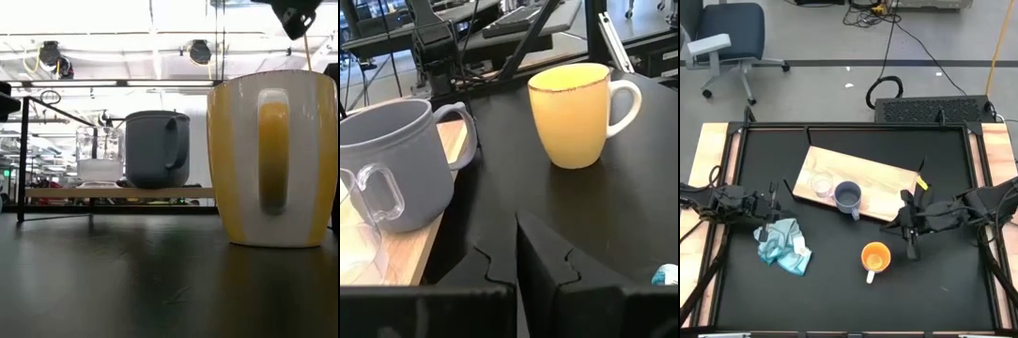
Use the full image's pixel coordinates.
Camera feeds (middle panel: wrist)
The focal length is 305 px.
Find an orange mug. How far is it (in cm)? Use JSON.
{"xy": [574, 112], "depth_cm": 31.5}
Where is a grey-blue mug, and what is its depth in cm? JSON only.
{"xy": [395, 160], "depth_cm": 21.5}
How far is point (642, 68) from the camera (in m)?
0.74
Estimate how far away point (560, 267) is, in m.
0.07
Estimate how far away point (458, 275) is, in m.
0.06
